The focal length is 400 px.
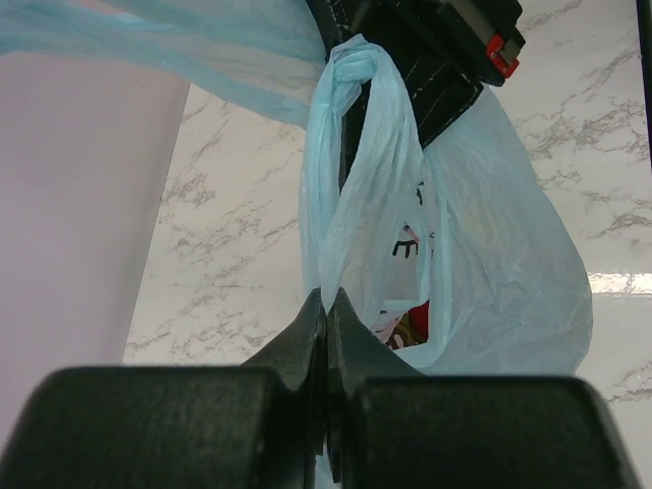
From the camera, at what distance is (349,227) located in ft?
0.44

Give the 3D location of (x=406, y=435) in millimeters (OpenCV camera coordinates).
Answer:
(6, 15, 30)

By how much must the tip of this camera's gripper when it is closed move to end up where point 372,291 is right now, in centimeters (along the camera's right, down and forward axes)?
(1.7, -0.1, 0.3)

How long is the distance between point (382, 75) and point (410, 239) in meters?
0.07

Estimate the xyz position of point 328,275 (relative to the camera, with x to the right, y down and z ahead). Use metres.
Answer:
(-0.001, 0.010, 0.133)

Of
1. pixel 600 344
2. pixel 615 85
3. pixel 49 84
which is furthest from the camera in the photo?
pixel 49 84

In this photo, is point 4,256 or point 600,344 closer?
point 600,344

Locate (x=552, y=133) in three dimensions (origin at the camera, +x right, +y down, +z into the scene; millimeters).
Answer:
(232, -118, 416)

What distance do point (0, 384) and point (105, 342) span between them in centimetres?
14.1

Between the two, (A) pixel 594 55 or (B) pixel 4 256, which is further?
(B) pixel 4 256

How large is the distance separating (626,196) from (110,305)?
2.339ft

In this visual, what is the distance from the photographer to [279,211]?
572 millimetres

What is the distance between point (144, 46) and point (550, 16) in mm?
500

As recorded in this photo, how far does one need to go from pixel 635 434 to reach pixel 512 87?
36.1 cm

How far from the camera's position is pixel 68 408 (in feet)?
0.10

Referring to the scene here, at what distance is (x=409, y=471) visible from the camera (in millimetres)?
29

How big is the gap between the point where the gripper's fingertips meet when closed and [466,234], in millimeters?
90

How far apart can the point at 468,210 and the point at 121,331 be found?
645 millimetres

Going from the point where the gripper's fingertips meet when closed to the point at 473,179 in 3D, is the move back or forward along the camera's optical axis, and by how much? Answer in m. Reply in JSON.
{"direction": "forward", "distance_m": 0.048}

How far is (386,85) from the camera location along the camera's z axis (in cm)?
13.9

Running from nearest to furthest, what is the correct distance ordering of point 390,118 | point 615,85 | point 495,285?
point 390,118, point 495,285, point 615,85

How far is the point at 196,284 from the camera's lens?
613 mm

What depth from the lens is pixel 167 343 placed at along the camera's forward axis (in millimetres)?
607

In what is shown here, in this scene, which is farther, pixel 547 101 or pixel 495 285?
pixel 547 101

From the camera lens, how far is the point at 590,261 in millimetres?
366

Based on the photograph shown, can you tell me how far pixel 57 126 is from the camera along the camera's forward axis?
1.945ft

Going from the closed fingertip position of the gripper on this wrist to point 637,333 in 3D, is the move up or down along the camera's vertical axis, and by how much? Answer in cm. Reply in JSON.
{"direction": "down", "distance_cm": 5.6}
